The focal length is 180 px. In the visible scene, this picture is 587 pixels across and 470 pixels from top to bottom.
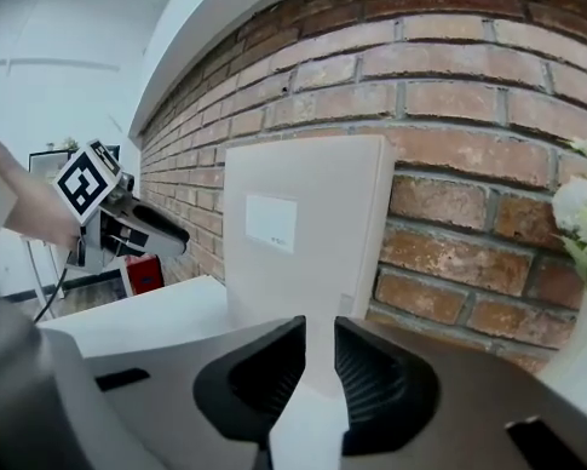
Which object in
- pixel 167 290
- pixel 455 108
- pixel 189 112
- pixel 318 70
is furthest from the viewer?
pixel 189 112

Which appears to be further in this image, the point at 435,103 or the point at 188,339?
the point at 188,339

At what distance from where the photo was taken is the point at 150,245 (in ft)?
0.72

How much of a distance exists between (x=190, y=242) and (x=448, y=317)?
73.2cm

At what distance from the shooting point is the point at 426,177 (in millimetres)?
167

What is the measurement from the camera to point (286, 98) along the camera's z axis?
10.97 inches

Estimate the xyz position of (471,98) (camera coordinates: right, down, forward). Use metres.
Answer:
(0.190, -0.152, 0.115)

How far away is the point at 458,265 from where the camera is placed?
156mm

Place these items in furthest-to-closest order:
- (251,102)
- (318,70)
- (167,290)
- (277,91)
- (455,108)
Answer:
(167,290) → (251,102) → (277,91) → (318,70) → (455,108)

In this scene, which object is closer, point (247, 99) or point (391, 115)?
point (391, 115)

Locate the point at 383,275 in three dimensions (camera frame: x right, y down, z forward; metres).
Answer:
(0.114, 0.053, 0.217)

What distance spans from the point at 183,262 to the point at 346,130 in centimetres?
78.4

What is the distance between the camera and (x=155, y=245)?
0.734 ft

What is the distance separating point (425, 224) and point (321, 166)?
134 mm

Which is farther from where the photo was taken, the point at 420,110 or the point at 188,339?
the point at 188,339

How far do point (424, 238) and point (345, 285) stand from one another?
0.358 ft

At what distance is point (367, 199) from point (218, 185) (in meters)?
0.41

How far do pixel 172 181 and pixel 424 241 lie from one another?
90.1 centimetres

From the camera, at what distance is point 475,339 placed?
0.14 m

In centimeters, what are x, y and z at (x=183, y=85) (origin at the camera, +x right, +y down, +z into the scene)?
(-50.9, -64.6, 62.5)

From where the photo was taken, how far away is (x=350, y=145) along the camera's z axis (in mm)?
145

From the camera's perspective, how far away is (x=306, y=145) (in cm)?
17.4

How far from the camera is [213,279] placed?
52.3 centimetres
